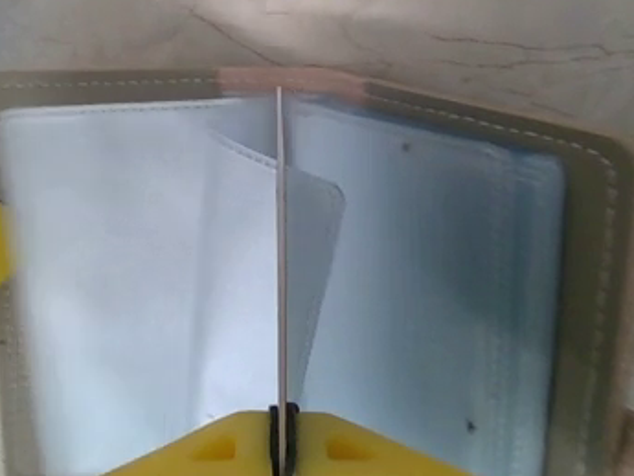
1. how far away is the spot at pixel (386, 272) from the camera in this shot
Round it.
6in
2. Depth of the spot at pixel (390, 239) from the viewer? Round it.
6in
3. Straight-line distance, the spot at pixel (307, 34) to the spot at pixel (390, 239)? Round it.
2in
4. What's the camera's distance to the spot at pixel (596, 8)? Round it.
5in
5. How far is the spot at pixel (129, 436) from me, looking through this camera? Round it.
7in
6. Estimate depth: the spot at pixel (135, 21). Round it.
7in
